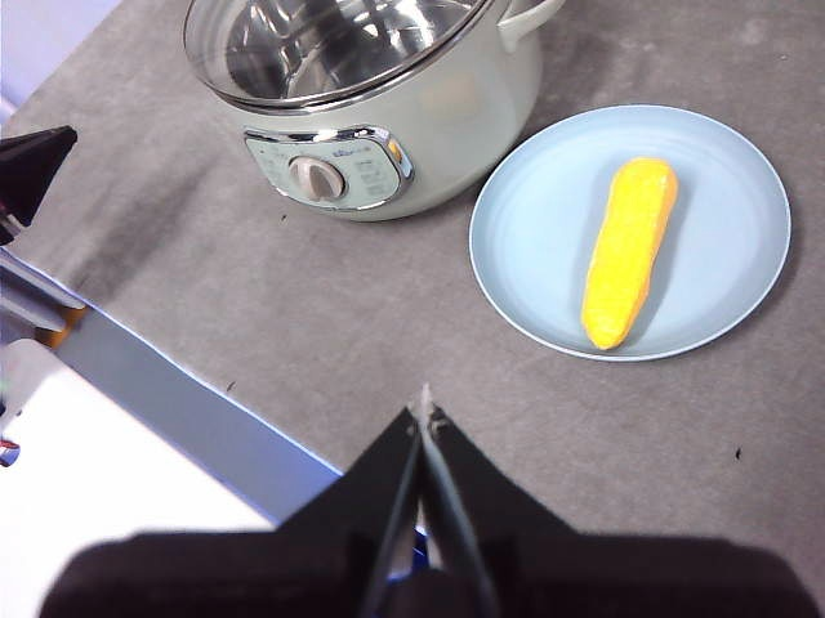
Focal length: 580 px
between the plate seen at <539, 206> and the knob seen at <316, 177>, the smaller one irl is the knob.
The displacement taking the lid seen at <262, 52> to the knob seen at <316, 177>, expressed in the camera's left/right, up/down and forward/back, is 6 centimetres right, 12 centimetres down and 8 centimetres back.
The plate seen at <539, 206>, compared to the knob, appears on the right side in the image.
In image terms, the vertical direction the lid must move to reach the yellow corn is down.
